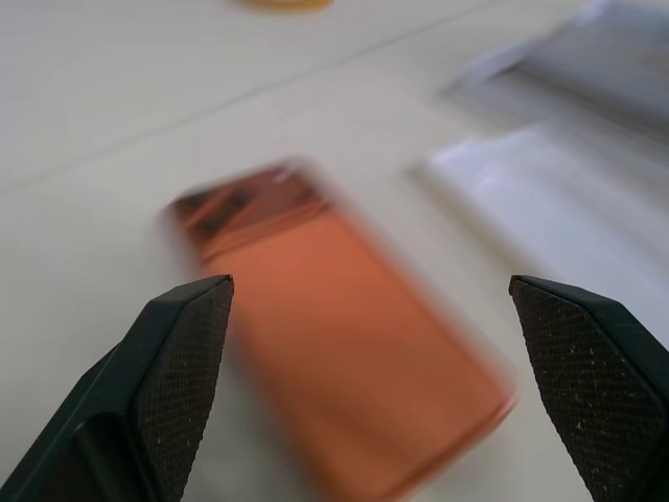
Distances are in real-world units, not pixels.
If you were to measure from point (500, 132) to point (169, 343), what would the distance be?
0.764 feet

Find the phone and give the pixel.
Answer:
(345, 388)

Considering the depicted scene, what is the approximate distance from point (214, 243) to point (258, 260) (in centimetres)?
2.1

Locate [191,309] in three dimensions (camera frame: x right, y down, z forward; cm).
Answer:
(-2.7, 1.1, 7.7)

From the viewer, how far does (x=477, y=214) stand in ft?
0.64

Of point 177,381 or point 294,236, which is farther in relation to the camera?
point 294,236

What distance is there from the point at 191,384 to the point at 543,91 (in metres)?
0.29

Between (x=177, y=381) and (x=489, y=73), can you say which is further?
(x=489, y=73)

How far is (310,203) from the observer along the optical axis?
0.18 meters

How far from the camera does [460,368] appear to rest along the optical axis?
12.4 centimetres

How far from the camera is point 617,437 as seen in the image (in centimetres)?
6.3

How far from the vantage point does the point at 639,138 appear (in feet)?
0.80

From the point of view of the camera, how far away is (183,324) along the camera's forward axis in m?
0.07

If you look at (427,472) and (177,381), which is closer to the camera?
(177,381)

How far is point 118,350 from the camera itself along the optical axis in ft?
0.21

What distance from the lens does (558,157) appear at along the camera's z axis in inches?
9.00

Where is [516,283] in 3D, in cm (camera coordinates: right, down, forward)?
(4.4, 0.8, 9.8)
